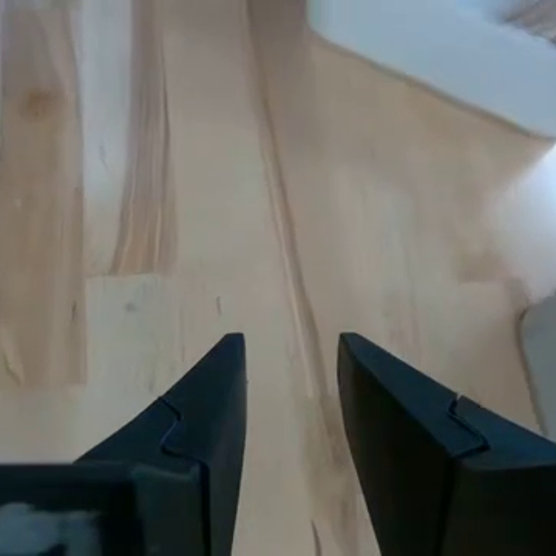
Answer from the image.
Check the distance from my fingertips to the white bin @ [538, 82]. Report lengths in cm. 24.4 cm.
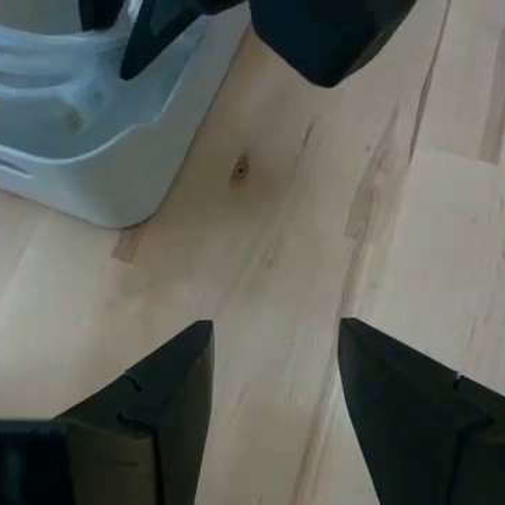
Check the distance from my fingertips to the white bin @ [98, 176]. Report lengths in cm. 10.4 cm.
